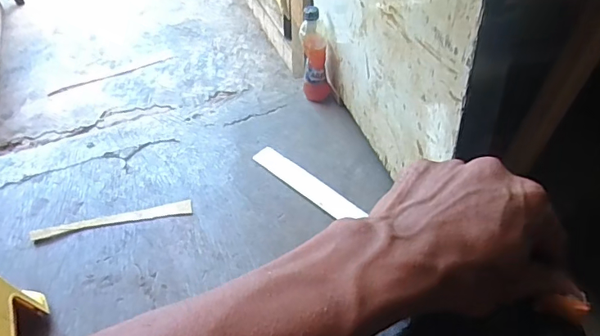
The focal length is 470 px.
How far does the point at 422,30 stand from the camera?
1.950 ft

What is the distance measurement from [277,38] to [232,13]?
0.977ft

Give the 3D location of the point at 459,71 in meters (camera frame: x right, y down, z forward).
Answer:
(0.185, -0.112, 0.544)

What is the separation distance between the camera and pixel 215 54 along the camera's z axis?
1.437 m

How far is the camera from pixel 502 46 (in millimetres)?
504

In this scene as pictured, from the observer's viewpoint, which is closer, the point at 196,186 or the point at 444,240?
the point at 444,240

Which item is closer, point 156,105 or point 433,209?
point 433,209

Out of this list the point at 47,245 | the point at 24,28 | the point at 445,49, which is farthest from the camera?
the point at 24,28

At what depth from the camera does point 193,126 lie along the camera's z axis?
103.9 centimetres

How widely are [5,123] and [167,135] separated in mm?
569

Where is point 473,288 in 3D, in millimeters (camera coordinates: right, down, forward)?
(84, 59, 230)

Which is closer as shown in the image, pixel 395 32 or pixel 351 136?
pixel 395 32

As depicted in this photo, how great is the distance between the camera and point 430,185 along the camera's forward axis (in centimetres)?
26.0

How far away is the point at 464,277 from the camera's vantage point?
22.5cm

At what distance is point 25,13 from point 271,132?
1.197 meters

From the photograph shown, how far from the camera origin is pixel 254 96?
1109mm

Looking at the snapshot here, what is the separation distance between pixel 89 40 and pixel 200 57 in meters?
0.388

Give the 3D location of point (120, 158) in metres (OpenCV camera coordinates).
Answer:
(-0.377, -0.021, 0.984)

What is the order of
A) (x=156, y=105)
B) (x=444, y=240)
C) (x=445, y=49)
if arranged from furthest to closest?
(x=156, y=105), (x=445, y=49), (x=444, y=240)

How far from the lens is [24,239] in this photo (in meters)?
0.859

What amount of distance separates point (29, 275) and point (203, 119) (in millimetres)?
457

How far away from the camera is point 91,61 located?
141.9 centimetres

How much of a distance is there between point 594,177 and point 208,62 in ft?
3.409
